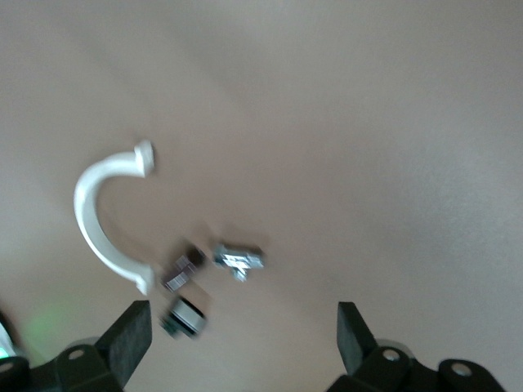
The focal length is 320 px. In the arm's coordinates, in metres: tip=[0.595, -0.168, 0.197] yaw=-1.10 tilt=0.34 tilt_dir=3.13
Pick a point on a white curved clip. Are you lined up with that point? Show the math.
White curved clip: pixel (136, 163)
Where the gripper would land: (284, 186)
Gap right in the image ≈ -0.160 m
Gap up in the image ≈ 0.028 m
Image right, in the arm's axes = (cos(yaw), sin(yaw)) = (cos(-1.10), sin(-1.10)) = (0.454, -0.891)
Image up, in the arm's axes = (-sin(yaw), cos(yaw)) = (0.891, 0.454)
Move = gap right · image right + gap up · image up = -0.160 · (0.454, -0.891) + 0.028 · (0.891, 0.454) = (-0.048, 0.155) m
Target = tip + move = (0.595, -0.168) + (-0.048, 0.155) = (0.547, -0.013) m
Length of the move = √((-0.048)² + 0.155²) = 0.162 m
Lined up (within 0.02 m)? 0.162 ≥ 0.02, so no
